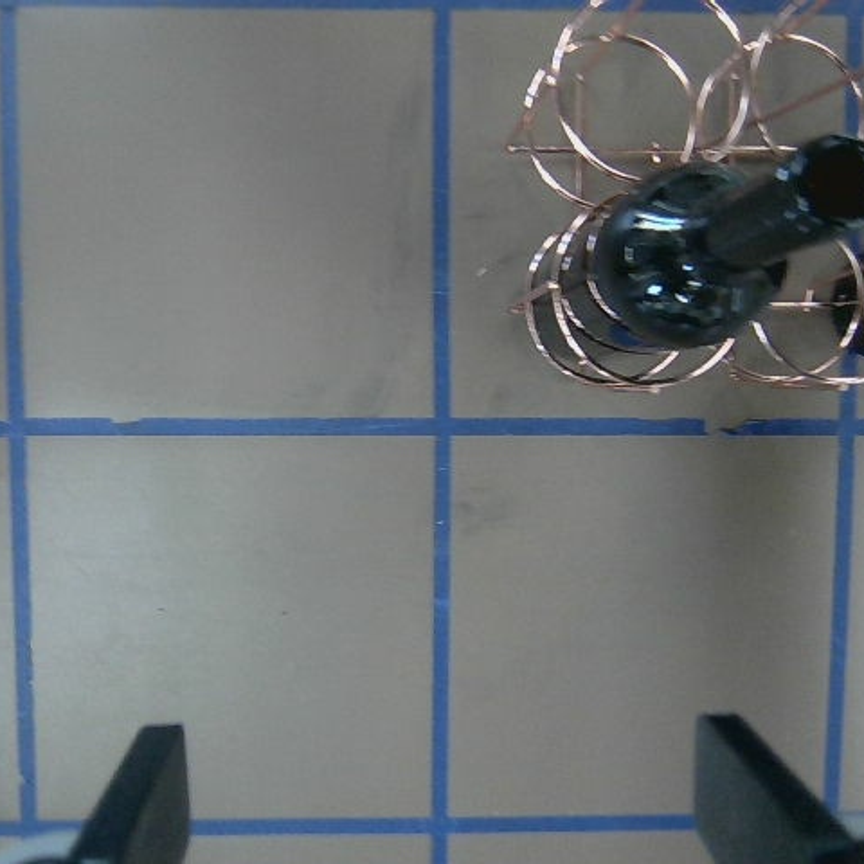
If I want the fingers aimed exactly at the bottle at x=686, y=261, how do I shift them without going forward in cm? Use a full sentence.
Relative to where the gripper currently aims, the bottle at x=686, y=261 lies 9.9 cm to the right and 10.6 cm up.
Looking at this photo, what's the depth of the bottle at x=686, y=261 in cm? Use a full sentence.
Measured from the camera, the bottle at x=686, y=261 is 29.7 cm away.
